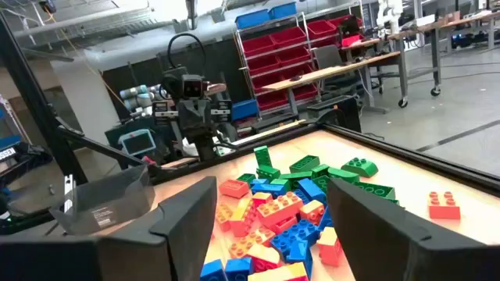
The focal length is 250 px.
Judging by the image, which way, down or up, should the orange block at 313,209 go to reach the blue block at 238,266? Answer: Down
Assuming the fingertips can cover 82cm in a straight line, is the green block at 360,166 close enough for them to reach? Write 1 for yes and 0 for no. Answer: 1
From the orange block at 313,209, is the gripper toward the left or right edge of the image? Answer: Left
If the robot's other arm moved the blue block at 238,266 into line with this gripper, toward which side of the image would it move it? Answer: Right
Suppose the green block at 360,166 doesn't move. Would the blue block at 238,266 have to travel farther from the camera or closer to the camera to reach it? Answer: Farther
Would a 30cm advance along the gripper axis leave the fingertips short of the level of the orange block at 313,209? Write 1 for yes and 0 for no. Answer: 0
